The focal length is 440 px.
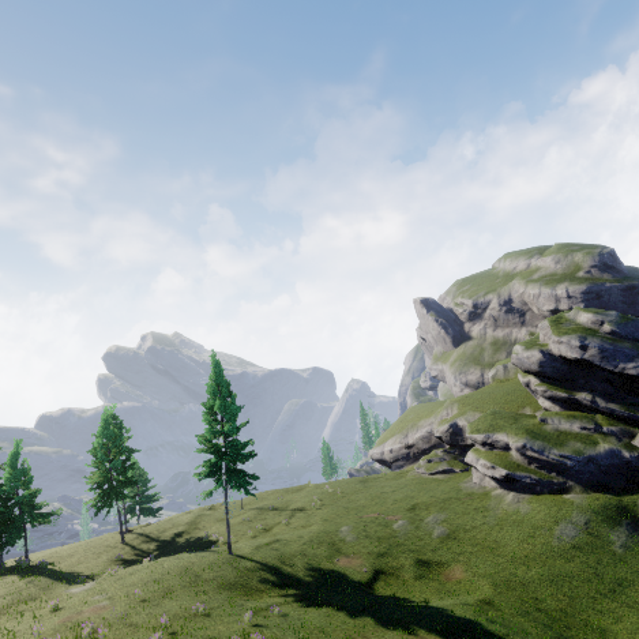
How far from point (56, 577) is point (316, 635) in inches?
878

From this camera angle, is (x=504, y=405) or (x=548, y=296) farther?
(x=548, y=296)

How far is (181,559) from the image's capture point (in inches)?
1261

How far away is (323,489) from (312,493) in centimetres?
154

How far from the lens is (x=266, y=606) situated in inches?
968

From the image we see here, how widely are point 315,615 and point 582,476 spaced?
81.8 feet

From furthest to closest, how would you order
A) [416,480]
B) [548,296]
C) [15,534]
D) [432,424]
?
1. [548,296]
2. [432,424]
3. [416,480]
4. [15,534]

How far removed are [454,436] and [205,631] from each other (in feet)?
120

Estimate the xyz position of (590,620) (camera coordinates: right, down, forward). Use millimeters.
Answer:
(15434, 17175, 22990)

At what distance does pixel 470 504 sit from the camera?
121ft

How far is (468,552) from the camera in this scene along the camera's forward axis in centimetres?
3057

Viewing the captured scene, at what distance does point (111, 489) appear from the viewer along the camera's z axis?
139ft

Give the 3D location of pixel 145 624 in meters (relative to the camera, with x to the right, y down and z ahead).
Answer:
(-8.99, 15.97, 22.53)

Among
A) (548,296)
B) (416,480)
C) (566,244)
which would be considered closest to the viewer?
(416,480)

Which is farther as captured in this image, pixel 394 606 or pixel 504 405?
pixel 504 405

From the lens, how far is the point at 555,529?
30.4 meters

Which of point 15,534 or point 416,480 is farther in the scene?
point 416,480

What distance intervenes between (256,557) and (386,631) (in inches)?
510

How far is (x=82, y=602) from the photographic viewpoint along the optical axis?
26.3m

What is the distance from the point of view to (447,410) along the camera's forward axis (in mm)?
55336

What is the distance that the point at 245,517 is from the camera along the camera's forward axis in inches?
1797

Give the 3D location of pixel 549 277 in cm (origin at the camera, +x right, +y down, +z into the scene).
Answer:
(3584, -627, 6572)

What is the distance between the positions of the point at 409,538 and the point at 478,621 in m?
11.3
